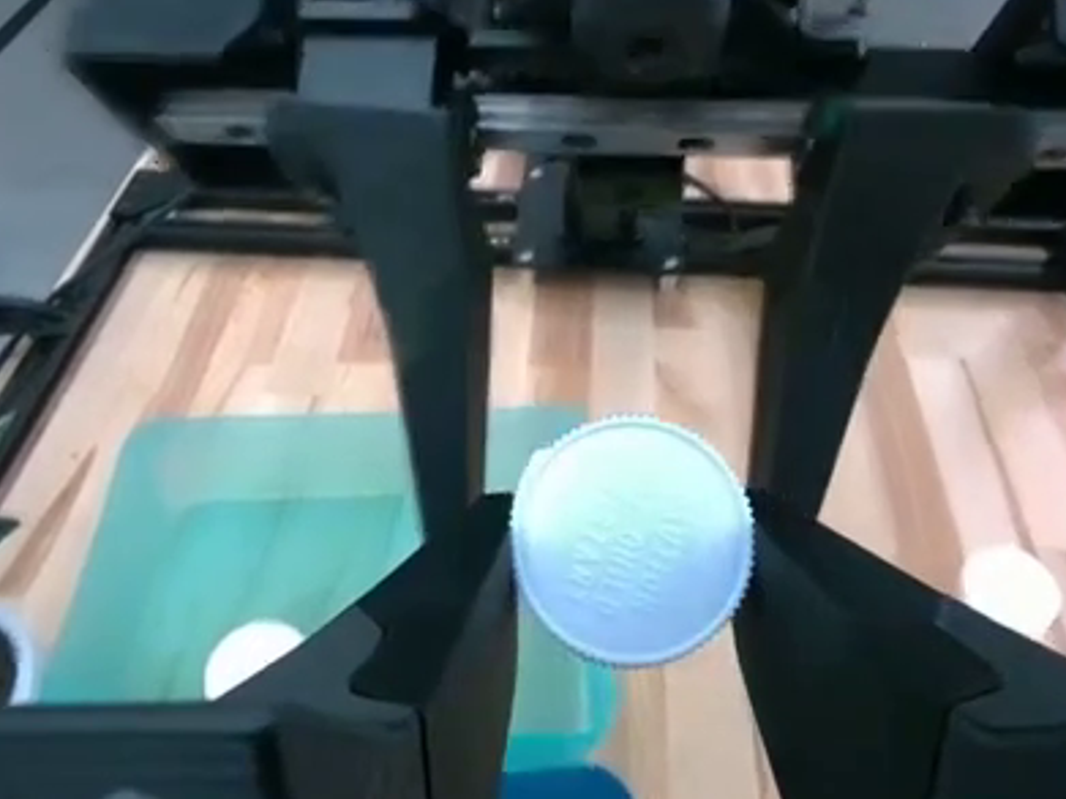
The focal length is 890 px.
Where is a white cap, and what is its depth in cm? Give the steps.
Location: (628, 514)
Opposite edges: (631, 418), (631, 666)
Apparent size = 666 − 418 = 248 px
Real size ≈ 2.7 cm
Depth = focal length × real size / apparent size = 890 × 2.7 / 248 = 9.7 cm
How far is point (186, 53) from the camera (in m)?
0.131
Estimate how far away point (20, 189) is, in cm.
224.1
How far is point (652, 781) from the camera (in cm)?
43.0
